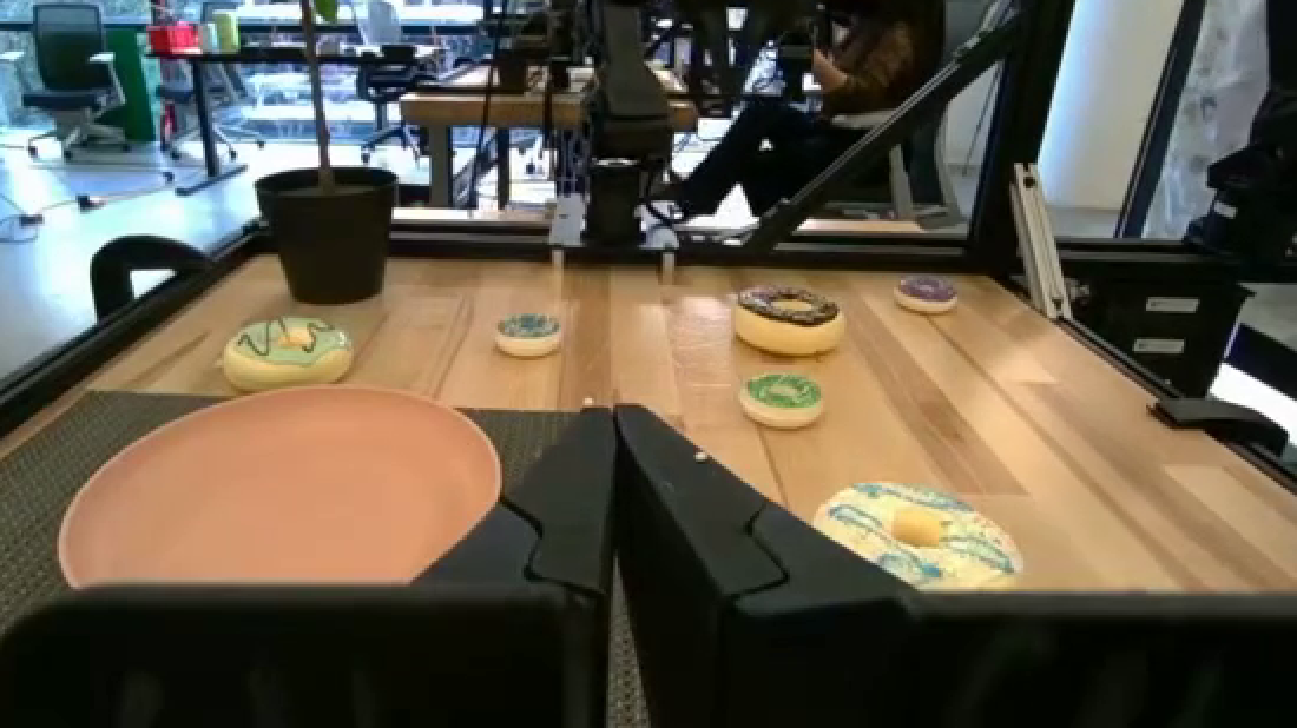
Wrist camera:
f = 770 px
After rotating the image 180 degrees, would the white donut at (916, 531) be shown higher than the small donut at (791, 323)?
[A] yes
[B] no
-> A
Which thirds line would the white donut at (916, 531) have to cross the centre of the frame to reach: right or left?
[A] left
[B] right
-> A
If the camera moved only as far as the white donut at (916, 531) is away, would it still fall short of the small donut at (791, 323)?
[A] no
[B] yes
-> B
